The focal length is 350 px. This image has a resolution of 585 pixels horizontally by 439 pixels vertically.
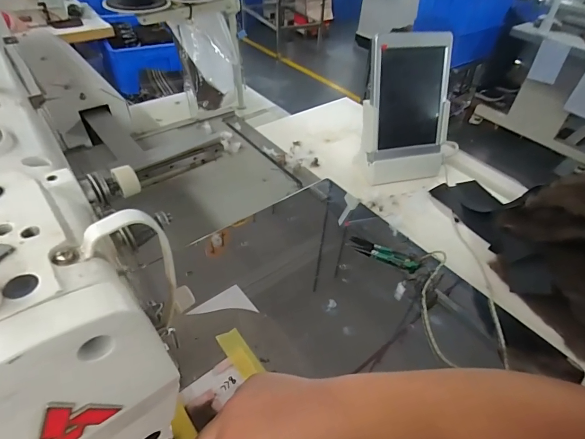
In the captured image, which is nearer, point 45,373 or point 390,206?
point 45,373

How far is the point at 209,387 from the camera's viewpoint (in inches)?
14.76

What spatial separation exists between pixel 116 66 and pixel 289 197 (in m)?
1.384

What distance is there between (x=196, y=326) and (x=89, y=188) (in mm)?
246

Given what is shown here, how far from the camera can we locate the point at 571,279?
1.379 ft

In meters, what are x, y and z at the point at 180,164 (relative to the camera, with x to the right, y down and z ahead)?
(-0.179, -0.090, 0.583)

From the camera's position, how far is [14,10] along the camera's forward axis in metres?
1.395

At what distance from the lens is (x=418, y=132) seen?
641 mm

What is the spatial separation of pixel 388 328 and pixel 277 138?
1.725ft

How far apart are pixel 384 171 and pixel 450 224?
15.0cm

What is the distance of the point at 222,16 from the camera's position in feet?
2.860

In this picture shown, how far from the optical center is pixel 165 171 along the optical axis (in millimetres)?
572

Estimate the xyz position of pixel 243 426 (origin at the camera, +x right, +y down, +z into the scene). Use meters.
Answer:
(-0.036, 0.158, 0.272)

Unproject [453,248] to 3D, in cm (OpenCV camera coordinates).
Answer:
(26.2, 4.7, 55.4)

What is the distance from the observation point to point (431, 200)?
630 millimetres

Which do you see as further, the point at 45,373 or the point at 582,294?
the point at 582,294

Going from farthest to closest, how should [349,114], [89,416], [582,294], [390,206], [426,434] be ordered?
1. [349,114]
2. [390,206]
3. [582,294]
4. [426,434]
5. [89,416]

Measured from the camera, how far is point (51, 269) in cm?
16.5

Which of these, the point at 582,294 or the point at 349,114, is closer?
the point at 582,294

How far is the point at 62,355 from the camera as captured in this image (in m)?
0.150

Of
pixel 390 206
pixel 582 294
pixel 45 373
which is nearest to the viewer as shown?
pixel 45 373

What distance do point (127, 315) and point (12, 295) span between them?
4.5 cm

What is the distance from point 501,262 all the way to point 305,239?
0.302 metres
